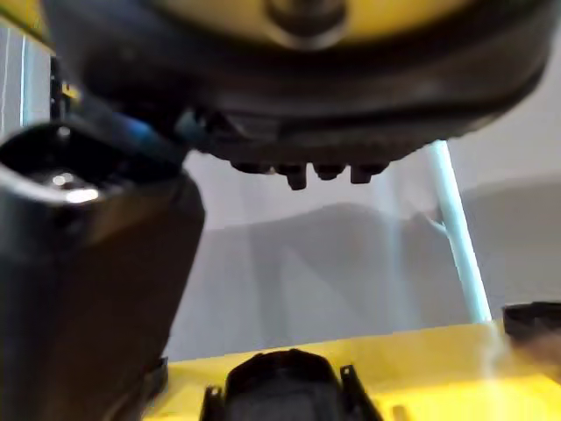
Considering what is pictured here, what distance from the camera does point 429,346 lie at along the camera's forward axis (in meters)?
0.075

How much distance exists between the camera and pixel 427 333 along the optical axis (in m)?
0.079

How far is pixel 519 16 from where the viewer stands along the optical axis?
0.141 feet

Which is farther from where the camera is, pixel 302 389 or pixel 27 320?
pixel 302 389

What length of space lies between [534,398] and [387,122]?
0.237 ft

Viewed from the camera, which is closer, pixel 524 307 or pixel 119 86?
pixel 119 86

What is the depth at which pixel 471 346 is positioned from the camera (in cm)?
7.4

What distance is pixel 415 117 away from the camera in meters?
0.051

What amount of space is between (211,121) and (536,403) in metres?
0.111

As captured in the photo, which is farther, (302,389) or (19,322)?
(302,389)

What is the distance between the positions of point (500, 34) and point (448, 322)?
22.1 cm

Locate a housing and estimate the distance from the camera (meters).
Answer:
(280, 386), 0.068 meters

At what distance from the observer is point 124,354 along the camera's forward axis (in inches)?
2.20

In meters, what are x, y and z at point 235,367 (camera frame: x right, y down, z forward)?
(-0.015, 0.044, 0.076)

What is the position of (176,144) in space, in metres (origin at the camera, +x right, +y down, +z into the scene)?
(-0.021, -0.014, 0.051)

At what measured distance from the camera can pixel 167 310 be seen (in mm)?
62

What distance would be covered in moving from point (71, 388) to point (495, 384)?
92 mm

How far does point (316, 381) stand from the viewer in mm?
67
